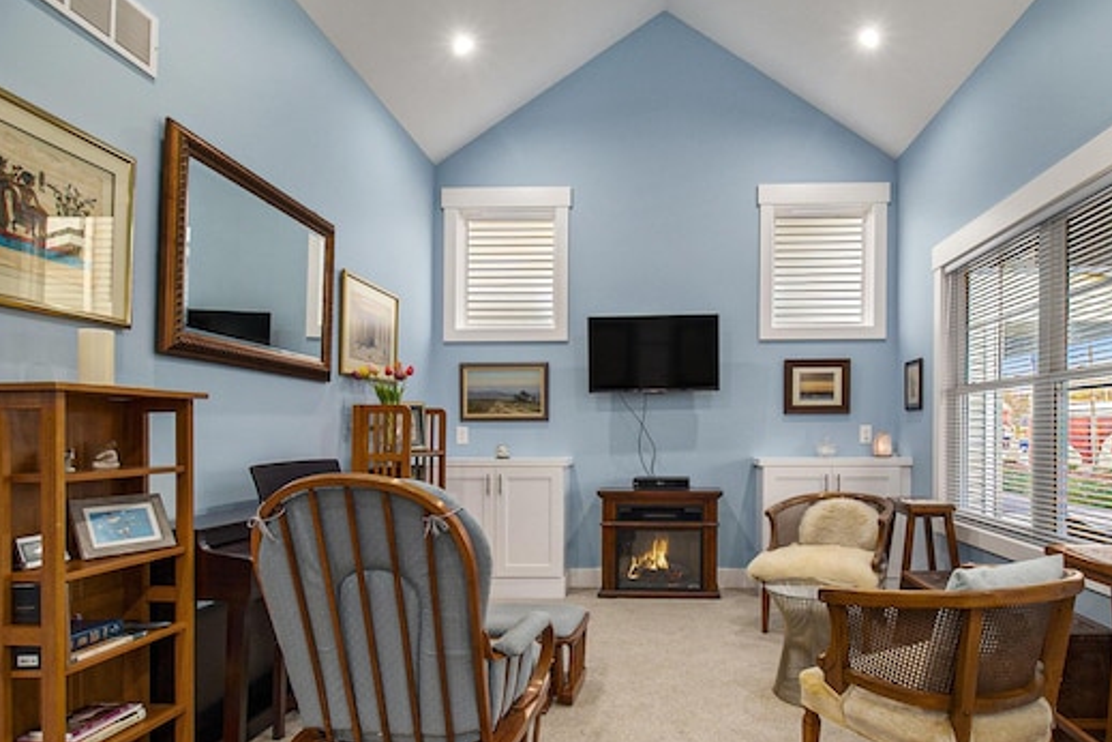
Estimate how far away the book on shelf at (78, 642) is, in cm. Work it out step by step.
Opposite edges: (11, 661), (121, 619)
Real span ≈ 31.3 cm
Span in pixels = √((121 − 11)² + (661 − 619)²) = 118 px
Focal length ≈ 650 px
Distance from the camera = focal length × real span ÷ span in pixels = 650 × 31.3 ÷ 118 = 172.4 cm
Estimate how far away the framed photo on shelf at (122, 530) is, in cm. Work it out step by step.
Opposite edges: (71, 531), (168, 517)
Real span ≈ 27.5 cm
Span in pixels = √((168 − 71)² + (531 − 517)²) = 98 px
Distance from the camera = focal length × real span ÷ span in pixels = 650 × 27.5 ÷ 98 = 182.4 cm
